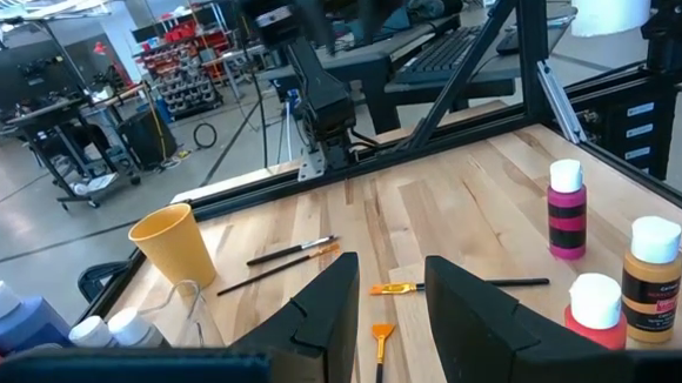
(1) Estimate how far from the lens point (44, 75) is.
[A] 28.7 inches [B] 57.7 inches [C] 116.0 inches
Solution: [C] 116.0 inches
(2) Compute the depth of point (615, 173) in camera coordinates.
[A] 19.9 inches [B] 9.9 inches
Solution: [A] 19.9 inches
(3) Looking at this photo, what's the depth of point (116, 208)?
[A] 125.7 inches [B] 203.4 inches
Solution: [A] 125.7 inches
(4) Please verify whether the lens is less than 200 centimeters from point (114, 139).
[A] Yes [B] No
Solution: [B] No
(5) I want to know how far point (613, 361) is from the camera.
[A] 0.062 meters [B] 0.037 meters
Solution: [B] 0.037 meters
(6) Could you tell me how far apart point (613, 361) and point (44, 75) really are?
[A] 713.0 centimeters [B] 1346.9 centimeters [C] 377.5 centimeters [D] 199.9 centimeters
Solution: [C] 377.5 centimeters
